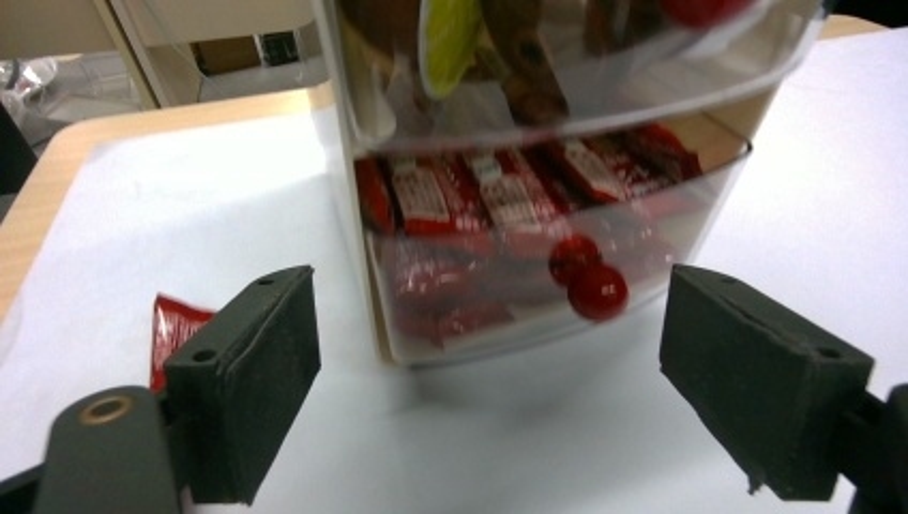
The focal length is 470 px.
Input: From the camera's view, to reach the red round knob at <596, 292>, which way must the single red packet at <170, 330> travel horizontally?
Output: right
Input: Which way along the image's horizontal axis does the single red packet at <170, 330> need to go to meet the container at <536, 161>? Reply with left or right.
Output: right
Input: The direction from the single red packet at <170, 330> to the container at <536, 161> in the image: down or up?
Output: up
Input: Robot gripper fingers open to 4cm: is the red round knob at <596, 292> narrow enough to fit between them? (Y/N)
Output: Y
Input: If someone slid the red round knob at <596, 292> over to the container at <536, 161>, would it travel up or down in the frame?
Output: up
